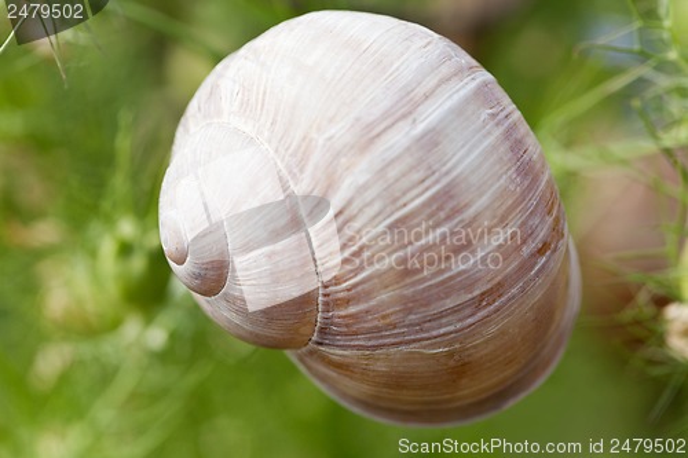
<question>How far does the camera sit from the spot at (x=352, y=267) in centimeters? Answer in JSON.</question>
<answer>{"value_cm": 11.8}</answer>
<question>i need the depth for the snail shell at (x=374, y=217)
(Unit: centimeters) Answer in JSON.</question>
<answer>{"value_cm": 11.6}</answer>
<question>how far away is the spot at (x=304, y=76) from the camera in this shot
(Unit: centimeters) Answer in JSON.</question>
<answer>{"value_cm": 11.9}</answer>
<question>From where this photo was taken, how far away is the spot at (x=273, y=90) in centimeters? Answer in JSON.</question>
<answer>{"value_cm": 12.0}</answer>
